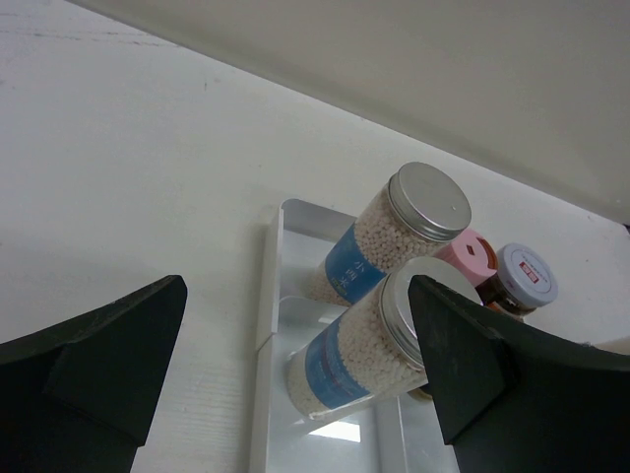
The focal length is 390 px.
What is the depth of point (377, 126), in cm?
56.9
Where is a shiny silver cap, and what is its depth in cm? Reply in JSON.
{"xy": [427, 199], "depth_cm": 24.3}
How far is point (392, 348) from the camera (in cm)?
18.8
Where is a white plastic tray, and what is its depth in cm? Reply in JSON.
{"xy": [392, 438], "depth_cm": 28.5}
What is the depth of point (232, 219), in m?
0.365
